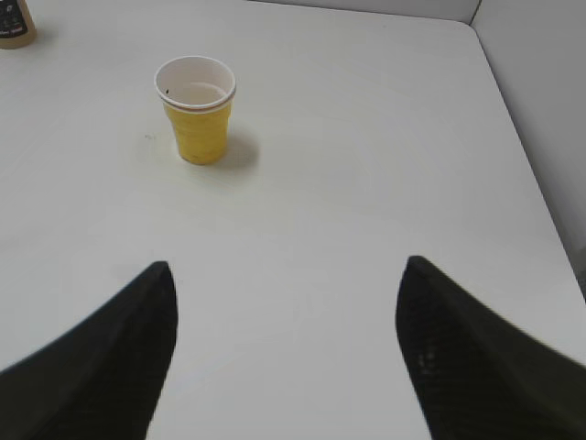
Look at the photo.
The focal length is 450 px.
1. Going by depth from the camera, is the point at [570, 111] the nearer one relative to the point at [156, 249]? (yes/no)
no
2. The cup seen at [197, 110] nearer to the lens than the point at [472, 23]? (yes/no)
yes
3. Check: the point at [40, 191] nearer than 100 centimetres to camera? (yes/no)
yes
4. Looking at this photo, is the point at [537, 282] farther from the camera than the point at [418, 176]? (yes/no)
no
5. What distance is the point at [270, 269] from the camera at? No need to be exact.
I'd estimate 37 centimetres.
